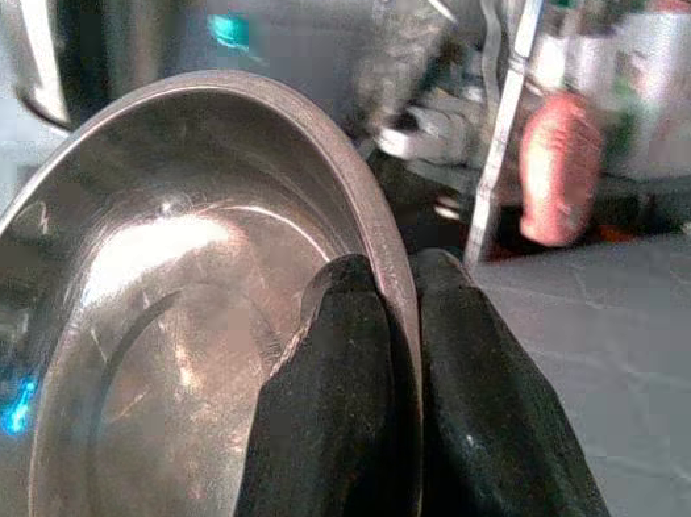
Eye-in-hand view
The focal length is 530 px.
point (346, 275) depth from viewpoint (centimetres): 8.4
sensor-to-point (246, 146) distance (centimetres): 13.4
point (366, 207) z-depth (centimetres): 8.8
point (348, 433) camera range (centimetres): 5.8
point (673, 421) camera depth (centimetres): 33.1
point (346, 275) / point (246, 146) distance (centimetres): 6.5
